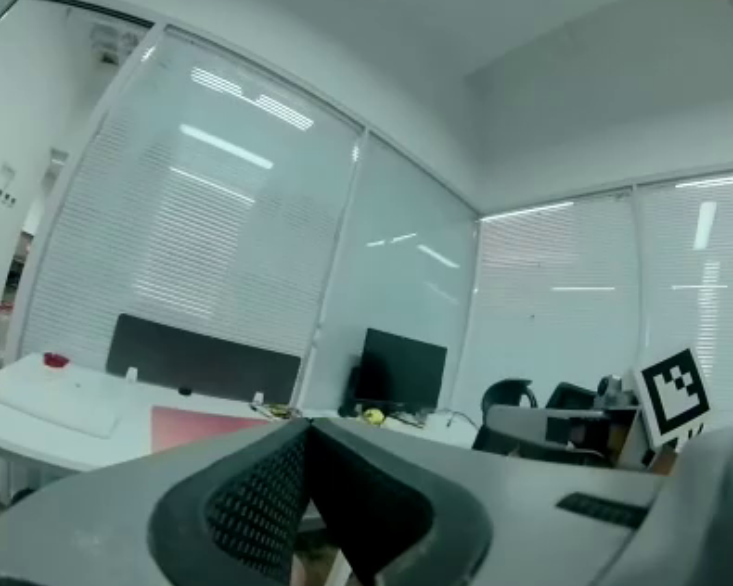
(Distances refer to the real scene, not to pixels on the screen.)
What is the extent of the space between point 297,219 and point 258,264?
29.1 cm

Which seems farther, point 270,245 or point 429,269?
point 429,269

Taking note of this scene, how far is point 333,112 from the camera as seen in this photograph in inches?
54.61

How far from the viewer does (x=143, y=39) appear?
71.5cm

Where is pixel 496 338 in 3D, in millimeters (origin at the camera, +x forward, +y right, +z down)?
(1957, 916, 317)

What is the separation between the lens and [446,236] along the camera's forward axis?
1.977 m

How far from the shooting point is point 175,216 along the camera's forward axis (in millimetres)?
909

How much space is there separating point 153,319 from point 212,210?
0.510m

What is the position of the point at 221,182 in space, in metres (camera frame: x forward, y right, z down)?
(1.026, -0.598, -0.475)

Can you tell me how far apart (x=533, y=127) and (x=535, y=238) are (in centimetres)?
94.2

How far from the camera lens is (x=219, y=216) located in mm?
1026

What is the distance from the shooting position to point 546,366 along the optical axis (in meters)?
1.661

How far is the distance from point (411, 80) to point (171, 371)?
2373 mm

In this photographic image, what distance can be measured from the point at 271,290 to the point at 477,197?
6.188 feet

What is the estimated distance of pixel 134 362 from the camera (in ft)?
2.591

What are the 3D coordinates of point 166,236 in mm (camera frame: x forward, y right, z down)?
(890, -766, -221)

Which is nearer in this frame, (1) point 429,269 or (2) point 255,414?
(2) point 255,414

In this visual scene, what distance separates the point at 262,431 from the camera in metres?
0.092

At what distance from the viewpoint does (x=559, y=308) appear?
1.694 metres

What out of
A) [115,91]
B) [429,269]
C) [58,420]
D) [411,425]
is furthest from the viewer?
[429,269]

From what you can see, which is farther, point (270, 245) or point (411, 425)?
point (411, 425)

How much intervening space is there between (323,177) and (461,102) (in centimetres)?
176.9

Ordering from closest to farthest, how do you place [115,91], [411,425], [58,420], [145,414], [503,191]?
[58,420] < [145,414] < [115,91] < [411,425] < [503,191]
